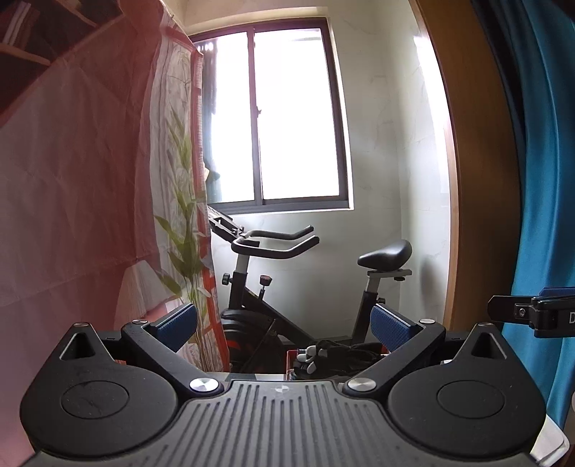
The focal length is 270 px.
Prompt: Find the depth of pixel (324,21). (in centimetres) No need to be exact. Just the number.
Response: 131

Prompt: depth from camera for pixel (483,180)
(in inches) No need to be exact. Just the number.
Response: 28

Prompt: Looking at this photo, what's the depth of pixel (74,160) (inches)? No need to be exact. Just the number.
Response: 13

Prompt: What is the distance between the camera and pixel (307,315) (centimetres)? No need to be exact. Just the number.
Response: 145

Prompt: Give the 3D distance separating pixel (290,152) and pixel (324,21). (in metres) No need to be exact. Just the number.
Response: 0.99

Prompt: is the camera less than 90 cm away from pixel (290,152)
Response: no

